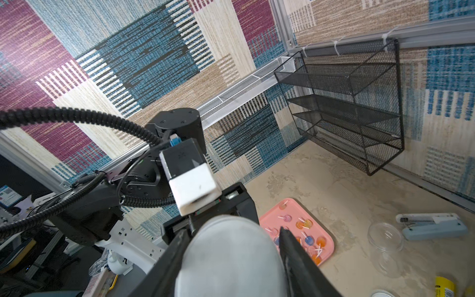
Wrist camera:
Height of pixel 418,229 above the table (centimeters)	2.9
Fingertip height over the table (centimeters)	44.7
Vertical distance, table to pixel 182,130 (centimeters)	47.8
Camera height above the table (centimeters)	53.0
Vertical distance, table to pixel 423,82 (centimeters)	26.4
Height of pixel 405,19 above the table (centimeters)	39.8
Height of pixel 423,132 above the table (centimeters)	13.3
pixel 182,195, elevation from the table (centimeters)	46.4
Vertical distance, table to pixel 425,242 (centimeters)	0.0
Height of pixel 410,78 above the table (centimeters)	27.1
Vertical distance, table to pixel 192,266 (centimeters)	46.2
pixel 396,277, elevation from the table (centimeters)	0.0
